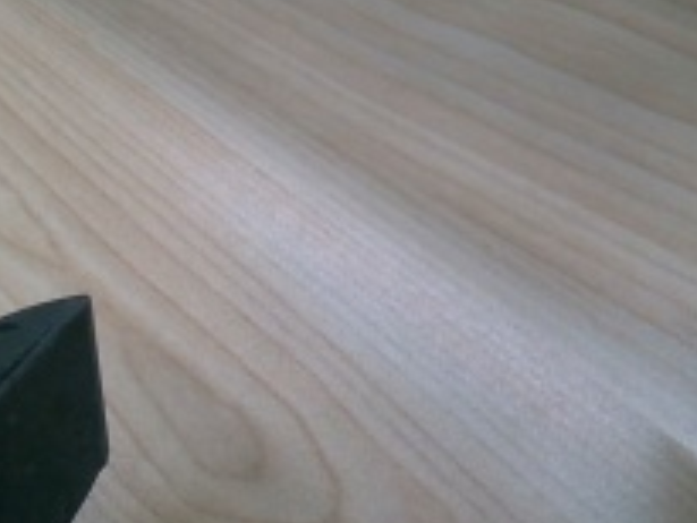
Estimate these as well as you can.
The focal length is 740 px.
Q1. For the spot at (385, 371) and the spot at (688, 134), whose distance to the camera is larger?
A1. the spot at (688, 134)

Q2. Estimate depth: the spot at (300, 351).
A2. about 4.7 inches

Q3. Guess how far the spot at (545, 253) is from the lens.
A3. about 5.0 inches

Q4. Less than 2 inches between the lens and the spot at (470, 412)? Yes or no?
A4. no

